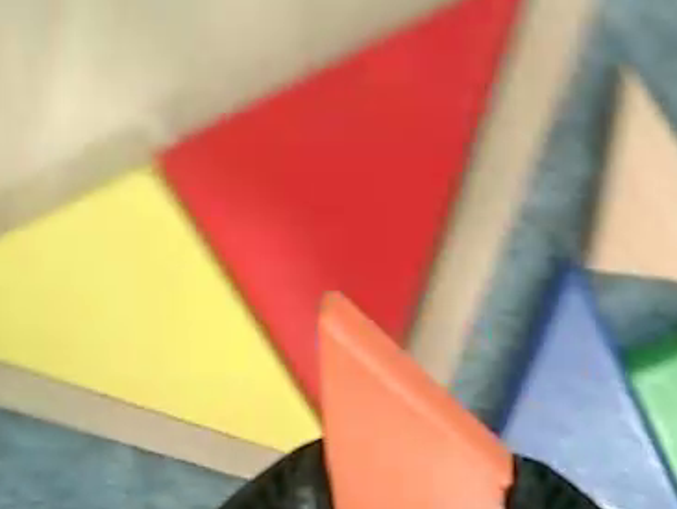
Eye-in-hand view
The tray at <494, 200> has a depth from the camera of 14.3cm.
The surface at <407, 171> lies at roughly 14.2cm from the camera.
From the lens, the surface at <374, 124> is about 14.0cm away.
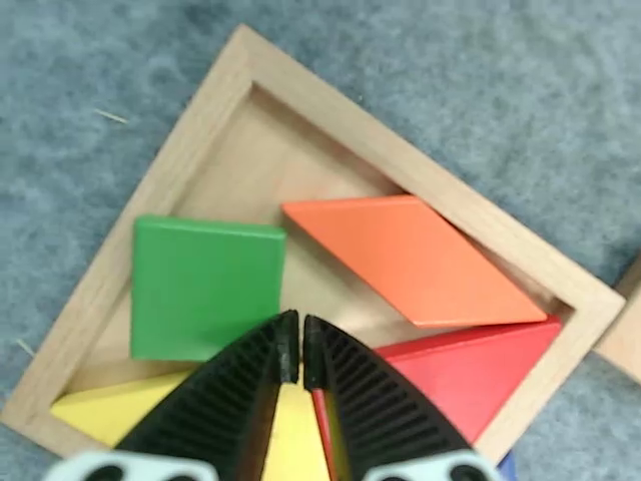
The surface at <449, 232> has a depth from the camera of 11.4cm.
The orange parallelogram at <411, 260> lies at roughly 11.5cm from the camera.
From the lens, the green square at <204, 285> is about 11.0cm away.
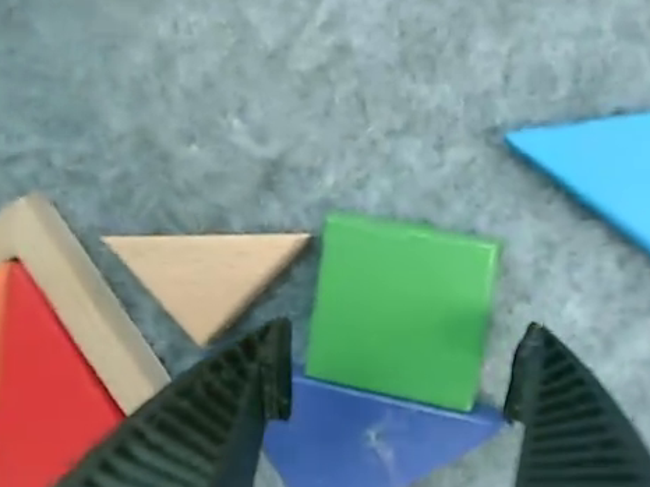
The smooth green square block at <403, 290> has a depth from the camera of 12.7cm.
The surface at <106, 423> lies at roughly 14.5cm from the camera.
From the lens, the surface at <288, 434> is about 13.6cm away.
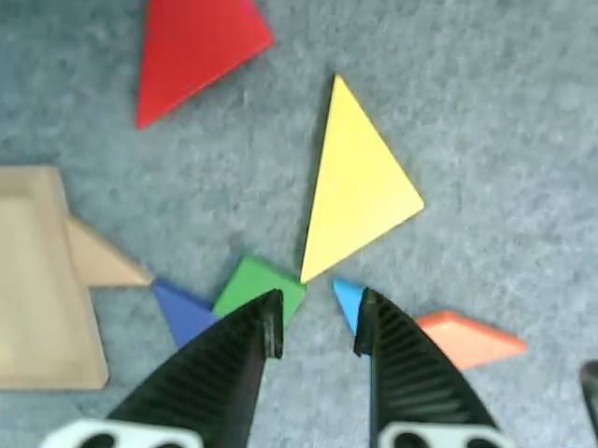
The yellow triangle at <355, 196> has a depth from the camera of 18.9cm.
The surface at <87, 296> lies at roughly 21.0cm from the camera.
From the lens, the surface at <268, 395> is about 23.8cm away.
